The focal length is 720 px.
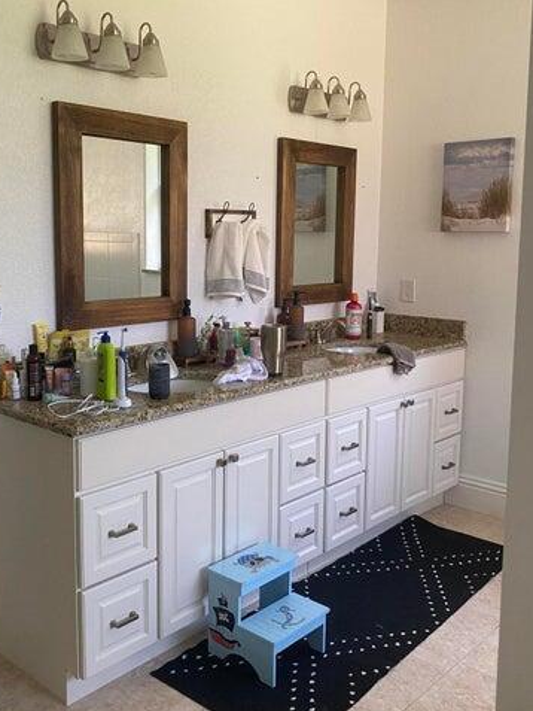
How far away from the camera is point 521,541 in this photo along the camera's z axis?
74 cm

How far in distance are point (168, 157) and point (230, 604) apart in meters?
1.71

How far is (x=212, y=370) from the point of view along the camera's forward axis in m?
2.98

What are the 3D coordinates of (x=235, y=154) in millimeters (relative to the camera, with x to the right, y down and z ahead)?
(-137, -897, 3189)

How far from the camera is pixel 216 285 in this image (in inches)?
123

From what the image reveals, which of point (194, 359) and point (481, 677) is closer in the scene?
point (481, 677)

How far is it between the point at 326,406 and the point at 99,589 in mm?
1228

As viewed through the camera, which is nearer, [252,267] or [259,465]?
[259,465]

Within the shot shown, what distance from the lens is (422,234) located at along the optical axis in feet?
12.9

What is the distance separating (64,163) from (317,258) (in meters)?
1.59

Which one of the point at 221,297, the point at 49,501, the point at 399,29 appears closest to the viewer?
the point at 49,501

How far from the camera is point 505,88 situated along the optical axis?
3.54 meters

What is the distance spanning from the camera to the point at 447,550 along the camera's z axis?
3404 mm

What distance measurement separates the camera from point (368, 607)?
2.89 metres

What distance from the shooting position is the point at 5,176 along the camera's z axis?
2390mm

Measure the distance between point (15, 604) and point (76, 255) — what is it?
4.02 ft

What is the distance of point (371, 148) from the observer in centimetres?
396

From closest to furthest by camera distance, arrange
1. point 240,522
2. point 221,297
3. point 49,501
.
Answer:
point 49,501 → point 240,522 → point 221,297

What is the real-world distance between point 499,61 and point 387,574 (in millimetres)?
2491

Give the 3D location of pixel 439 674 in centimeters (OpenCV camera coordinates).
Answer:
(58, 107, 249)

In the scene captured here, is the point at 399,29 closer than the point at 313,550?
No

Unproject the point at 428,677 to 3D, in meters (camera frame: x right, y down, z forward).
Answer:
(0.54, 1.08, 2.47)

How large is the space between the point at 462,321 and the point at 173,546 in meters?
2.11
